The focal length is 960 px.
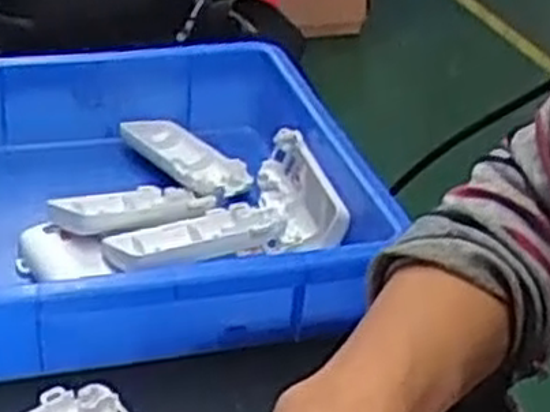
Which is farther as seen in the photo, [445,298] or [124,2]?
[124,2]

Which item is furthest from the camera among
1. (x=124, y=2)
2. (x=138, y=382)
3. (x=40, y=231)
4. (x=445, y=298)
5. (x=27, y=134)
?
(x=124, y=2)

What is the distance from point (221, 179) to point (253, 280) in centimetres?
17.1

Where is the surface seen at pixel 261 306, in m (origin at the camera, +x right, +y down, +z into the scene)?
(-0.007, 0.047, 0.453)

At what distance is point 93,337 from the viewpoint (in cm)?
43.7

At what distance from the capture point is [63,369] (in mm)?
450

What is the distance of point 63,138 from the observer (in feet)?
2.100

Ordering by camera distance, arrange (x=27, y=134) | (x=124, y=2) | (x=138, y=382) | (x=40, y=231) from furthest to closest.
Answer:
(x=124, y=2) → (x=27, y=134) → (x=40, y=231) → (x=138, y=382)

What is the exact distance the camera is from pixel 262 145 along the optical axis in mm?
672

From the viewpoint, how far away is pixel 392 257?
427 mm

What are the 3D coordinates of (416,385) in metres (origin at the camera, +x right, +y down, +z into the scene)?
(0.052, 0.067, 0.361)

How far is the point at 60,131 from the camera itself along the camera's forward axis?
25.12 inches

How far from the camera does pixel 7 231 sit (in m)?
0.542

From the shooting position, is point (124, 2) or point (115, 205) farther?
point (124, 2)

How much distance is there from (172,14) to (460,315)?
0.509m

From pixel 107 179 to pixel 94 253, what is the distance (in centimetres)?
8.7

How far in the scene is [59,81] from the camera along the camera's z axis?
2.038 ft

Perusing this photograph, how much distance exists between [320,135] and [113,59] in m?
0.149

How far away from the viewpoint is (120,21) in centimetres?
80.4

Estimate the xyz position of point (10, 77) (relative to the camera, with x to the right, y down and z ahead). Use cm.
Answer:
(-17.2, -8.4, 61.0)

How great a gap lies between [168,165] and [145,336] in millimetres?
181

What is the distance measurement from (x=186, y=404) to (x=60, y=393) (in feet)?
0.203

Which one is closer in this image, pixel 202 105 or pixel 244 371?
pixel 244 371
